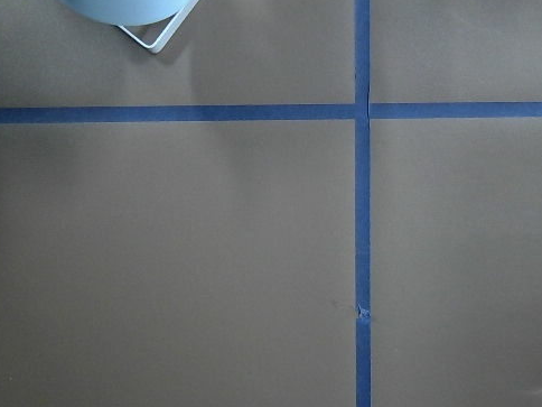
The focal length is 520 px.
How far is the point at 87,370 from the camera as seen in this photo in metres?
0.350

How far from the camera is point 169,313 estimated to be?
0.348m

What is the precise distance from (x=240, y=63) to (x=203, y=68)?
24 mm

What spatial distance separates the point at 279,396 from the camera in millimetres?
348

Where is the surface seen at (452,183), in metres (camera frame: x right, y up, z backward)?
(0.120, 0.013, -0.340)

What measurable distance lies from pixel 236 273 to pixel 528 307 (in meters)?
0.197

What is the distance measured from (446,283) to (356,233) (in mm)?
69

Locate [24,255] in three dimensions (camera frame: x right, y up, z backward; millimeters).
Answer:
(-162, -34, -348)

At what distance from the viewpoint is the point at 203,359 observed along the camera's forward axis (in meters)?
0.348

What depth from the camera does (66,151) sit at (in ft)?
1.132

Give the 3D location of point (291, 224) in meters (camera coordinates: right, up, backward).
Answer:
(0.014, -0.014, -0.344)

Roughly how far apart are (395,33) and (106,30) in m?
0.185

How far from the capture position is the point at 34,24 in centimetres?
34.2

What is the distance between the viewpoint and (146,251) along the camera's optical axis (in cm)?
34.6

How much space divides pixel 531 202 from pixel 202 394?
0.255m

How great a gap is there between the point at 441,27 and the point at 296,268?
0.599 feet

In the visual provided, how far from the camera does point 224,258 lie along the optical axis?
345 millimetres

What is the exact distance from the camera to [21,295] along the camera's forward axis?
349 mm
